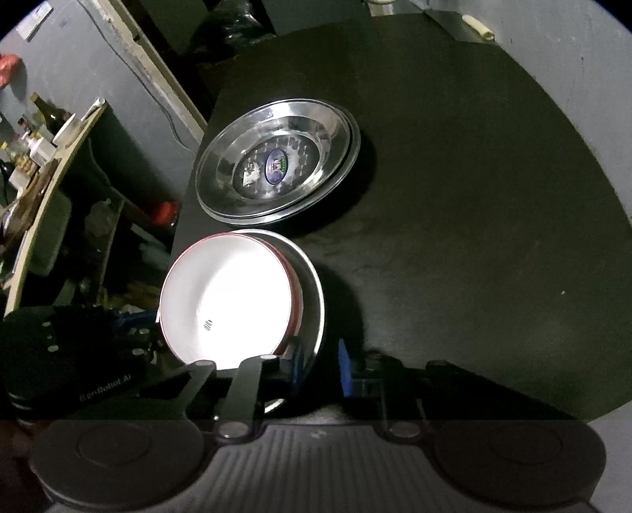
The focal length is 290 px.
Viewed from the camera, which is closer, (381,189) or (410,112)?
(381,189)

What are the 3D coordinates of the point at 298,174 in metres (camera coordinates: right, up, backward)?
(-0.022, 0.095, -0.270)

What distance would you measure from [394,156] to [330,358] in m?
0.196

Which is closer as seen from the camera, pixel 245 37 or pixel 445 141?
pixel 445 141

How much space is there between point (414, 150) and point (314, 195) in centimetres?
11.8

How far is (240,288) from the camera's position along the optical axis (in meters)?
0.166

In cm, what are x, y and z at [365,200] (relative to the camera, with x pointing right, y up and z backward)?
(3.9, 6.5, -25.3)

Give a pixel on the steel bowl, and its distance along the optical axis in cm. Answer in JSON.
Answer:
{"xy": [314, 292], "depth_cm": 16.0}

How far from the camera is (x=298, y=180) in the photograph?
0.267 metres

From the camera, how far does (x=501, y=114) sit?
10.09 inches

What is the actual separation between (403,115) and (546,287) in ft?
0.758

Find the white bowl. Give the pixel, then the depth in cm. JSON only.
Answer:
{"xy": [229, 300], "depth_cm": 16.6}

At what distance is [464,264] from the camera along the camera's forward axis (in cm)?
20.9

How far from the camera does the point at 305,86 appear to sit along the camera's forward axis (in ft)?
1.165

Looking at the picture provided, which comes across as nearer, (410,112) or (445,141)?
(445,141)

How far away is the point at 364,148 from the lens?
0.278 metres

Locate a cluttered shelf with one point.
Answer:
(47, 158)

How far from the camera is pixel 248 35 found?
4.109ft

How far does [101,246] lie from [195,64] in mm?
1262

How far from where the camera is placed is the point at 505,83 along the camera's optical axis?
27.5 cm
